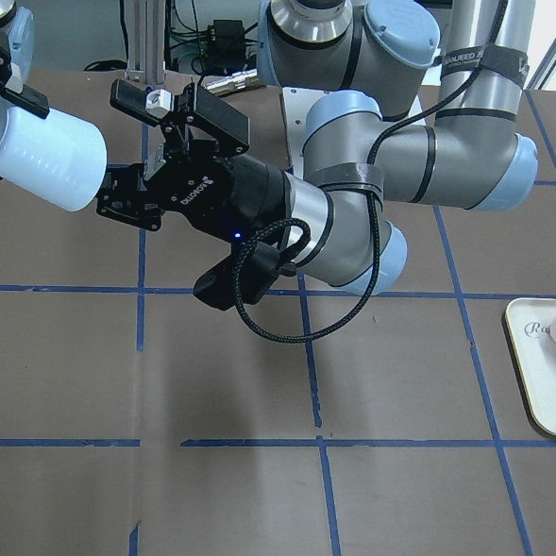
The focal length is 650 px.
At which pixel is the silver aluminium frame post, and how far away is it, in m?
(146, 33), 1.109 m
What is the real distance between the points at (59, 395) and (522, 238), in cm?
76.5
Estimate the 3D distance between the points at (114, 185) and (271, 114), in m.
0.702
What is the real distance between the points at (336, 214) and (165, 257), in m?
0.452
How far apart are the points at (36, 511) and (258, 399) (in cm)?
32.1
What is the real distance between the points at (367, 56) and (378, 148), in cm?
40.0
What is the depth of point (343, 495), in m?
0.829
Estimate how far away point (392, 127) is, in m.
0.626
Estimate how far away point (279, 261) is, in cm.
50.2
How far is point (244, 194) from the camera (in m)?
0.534
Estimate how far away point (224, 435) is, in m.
0.864
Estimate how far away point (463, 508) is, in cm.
82.7
